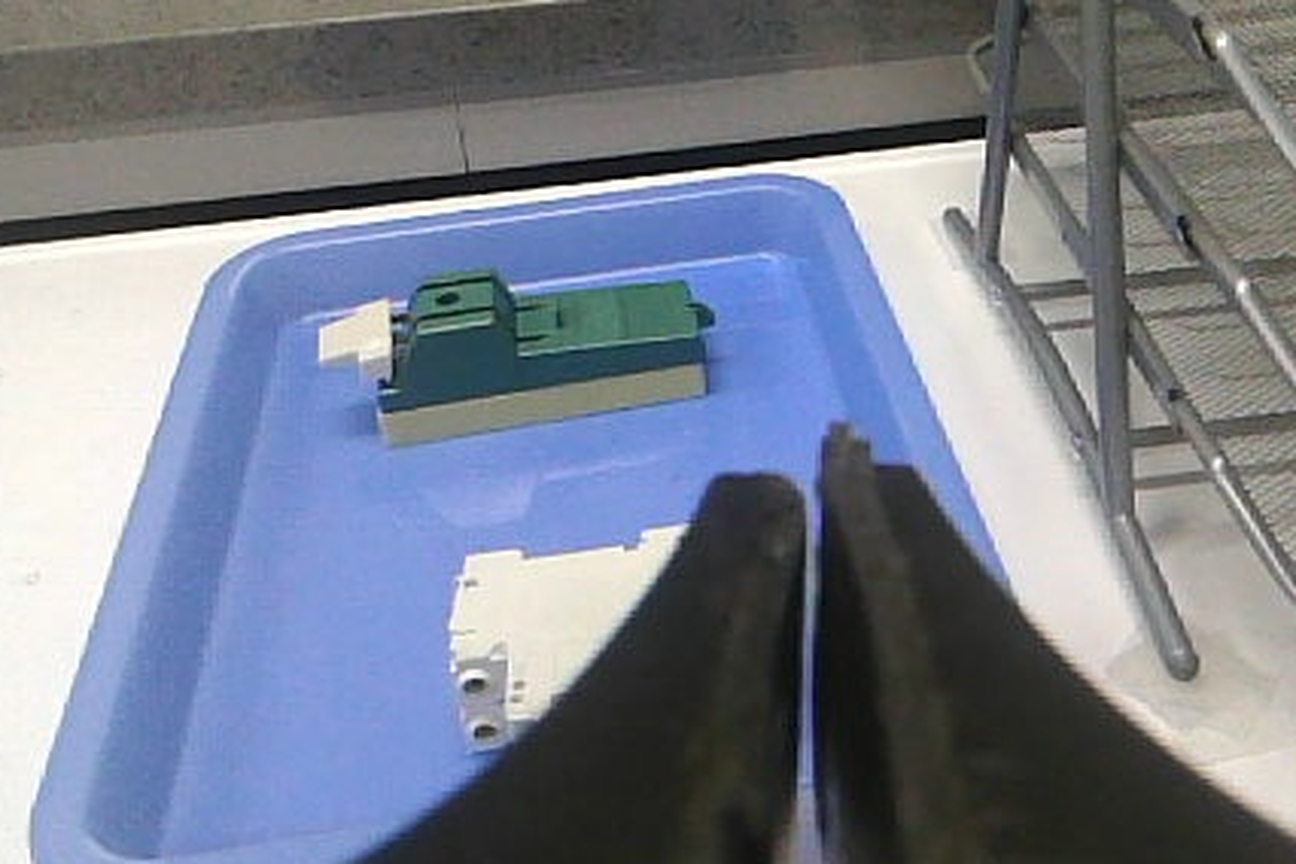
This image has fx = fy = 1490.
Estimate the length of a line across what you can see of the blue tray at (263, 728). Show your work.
Actual size ≈ 28.8 cm
Edge pixels: (87, 654), (877, 288)
Size in pixels = √((877 - 87)² + (654 - 288)²) = 871 px
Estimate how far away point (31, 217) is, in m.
0.702
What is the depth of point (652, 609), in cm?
9.5
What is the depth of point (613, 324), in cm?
55.6
